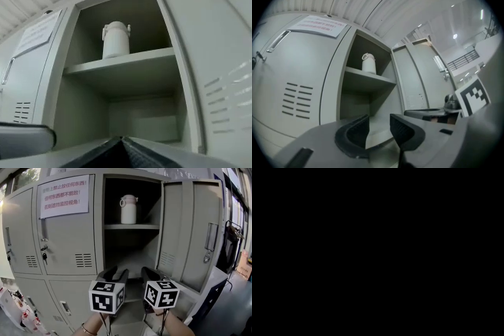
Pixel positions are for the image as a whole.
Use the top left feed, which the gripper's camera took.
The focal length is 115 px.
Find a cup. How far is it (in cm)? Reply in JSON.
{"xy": [115, 40], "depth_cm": 27.8}
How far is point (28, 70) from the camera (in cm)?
25.7
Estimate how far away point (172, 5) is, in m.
0.195
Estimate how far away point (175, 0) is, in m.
0.181
